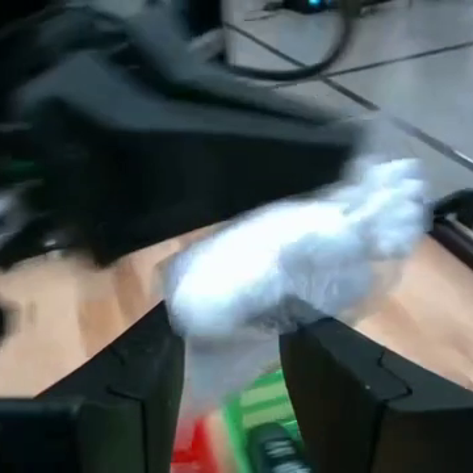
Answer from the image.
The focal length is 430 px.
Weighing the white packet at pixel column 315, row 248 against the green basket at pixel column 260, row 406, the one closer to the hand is the white packet.
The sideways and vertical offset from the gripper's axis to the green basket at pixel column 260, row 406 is 1.6 inches to the right and 6.9 inches down.
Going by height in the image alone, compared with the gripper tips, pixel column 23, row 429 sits lower.
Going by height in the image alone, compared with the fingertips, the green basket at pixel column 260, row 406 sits lower.
